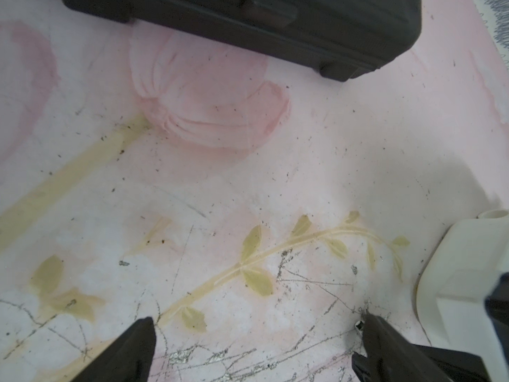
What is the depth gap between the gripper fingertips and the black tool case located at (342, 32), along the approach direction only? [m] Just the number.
0.109

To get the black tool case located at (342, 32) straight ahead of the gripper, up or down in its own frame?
up

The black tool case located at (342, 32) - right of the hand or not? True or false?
True.

